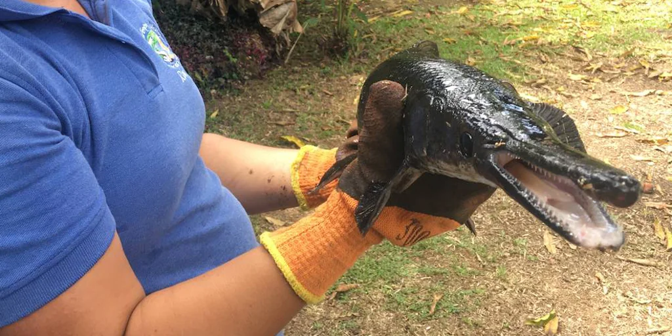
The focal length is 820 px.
Question: The spot at (239, 238): more than 150 cm from the lens or not?
Answer: no

Question: How far away does the spot at (21, 122) sit from the point where this was shot?
Answer: 78.1 cm

Question: I want to know how far the gar fish is from the camera.
Answer: 92.5 cm

Question: Tell me the distance between the camera and the spot at (502, 128).
Answer: 93.8 cm

Question: I'd like to know the distance between the spot at (146, 207) and the gar fish at pixel (495, 148).
Answer: 39.8 cm

Question: quick q: the spot at (146, 207) under 70 cm from the cam?
Answer: no

